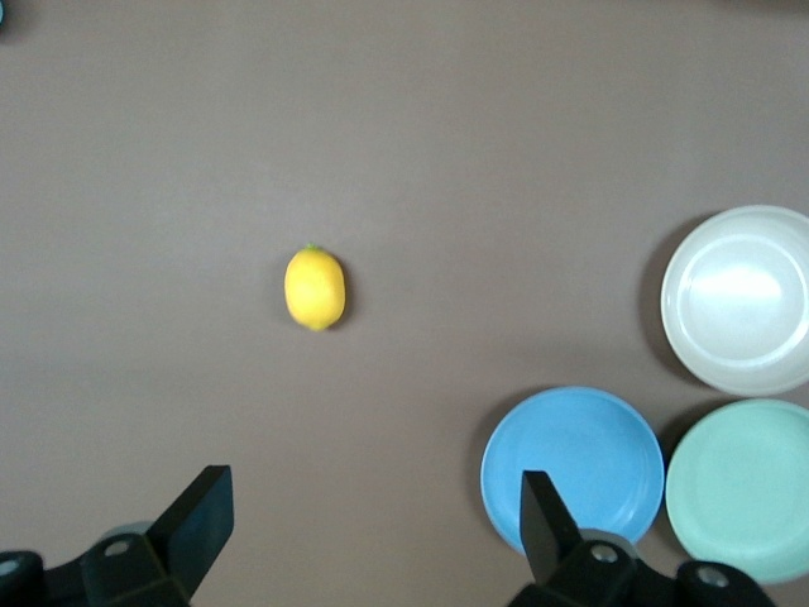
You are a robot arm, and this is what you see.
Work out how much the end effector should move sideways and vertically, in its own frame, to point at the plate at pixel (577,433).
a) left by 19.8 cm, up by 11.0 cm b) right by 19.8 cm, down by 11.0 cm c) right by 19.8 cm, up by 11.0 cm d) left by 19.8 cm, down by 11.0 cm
b)
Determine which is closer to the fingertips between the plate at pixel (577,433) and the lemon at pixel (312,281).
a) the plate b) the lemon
b)
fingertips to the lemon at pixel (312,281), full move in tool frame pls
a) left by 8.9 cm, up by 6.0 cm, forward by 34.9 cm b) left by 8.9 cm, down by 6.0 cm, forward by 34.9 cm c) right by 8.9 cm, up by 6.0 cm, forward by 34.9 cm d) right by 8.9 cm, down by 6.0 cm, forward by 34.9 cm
a)
